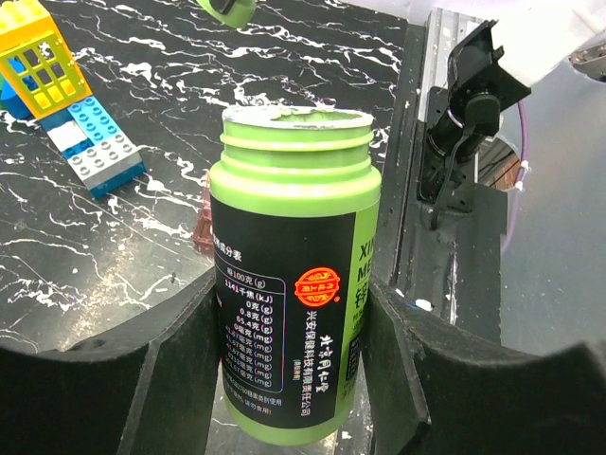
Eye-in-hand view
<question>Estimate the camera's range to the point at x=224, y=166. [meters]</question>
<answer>0.095m.</answer>
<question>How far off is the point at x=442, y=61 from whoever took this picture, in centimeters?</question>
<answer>58.0cm.</answer>
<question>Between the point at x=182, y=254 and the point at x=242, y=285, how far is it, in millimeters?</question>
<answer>310mm.</answer>
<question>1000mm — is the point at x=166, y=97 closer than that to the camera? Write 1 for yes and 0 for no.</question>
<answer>1</answer>
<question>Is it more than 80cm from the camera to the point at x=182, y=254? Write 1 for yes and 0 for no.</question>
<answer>0</answer>
